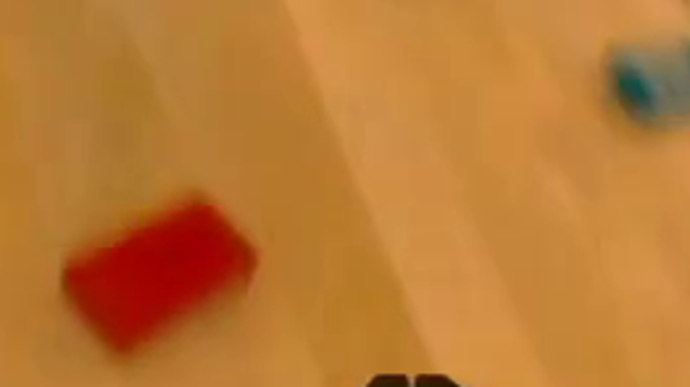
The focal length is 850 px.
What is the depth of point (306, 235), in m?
0.353
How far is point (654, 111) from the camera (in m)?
0.472
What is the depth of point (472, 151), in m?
0.417
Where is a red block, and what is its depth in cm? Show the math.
Location: (180, 259)
Opposite edges: (85, 315), (231, 226)
Apparent size = √((231 - 85)² + (315 - 226)²) = 171 px
Real size ≈ 6.4 cm
Distance from the camera = focal length × real size / apparent size = 850 × 6.4 / 171 = 31.8 cm
